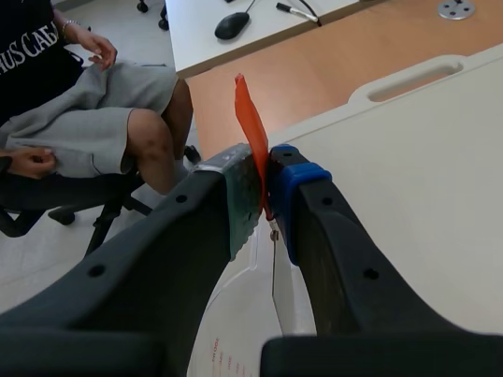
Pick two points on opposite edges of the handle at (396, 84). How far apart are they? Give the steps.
True size ~ 13.2 cm
Endpoints: (350, 103), (465, 57)
Size in the image = sqrt((465 - 350)**2 + (103 - 57)**2) = 124 px
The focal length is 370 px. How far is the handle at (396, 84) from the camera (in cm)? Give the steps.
Depth = focal length * true size / size in the image = 370 * 13.2 / 124 = 39.4 cm
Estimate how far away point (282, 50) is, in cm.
80.7
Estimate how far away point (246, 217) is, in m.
0.116
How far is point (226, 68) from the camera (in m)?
0.813
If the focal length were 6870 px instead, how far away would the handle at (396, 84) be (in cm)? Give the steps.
Depth = focal length * true size / size in the image = 6870 * 13.2 / 124 = 731.3 cm
